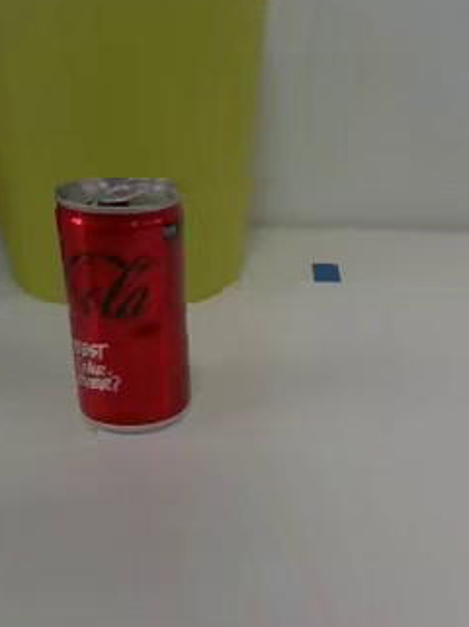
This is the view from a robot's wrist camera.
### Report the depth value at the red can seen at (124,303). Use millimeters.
328 mm.

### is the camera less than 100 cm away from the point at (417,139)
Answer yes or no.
Yes.

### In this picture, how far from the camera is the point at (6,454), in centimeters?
34.1 cm.

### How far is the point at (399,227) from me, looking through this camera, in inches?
25.7 in.

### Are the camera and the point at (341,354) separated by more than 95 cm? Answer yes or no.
No.

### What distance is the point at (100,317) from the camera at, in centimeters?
33.0 cm.

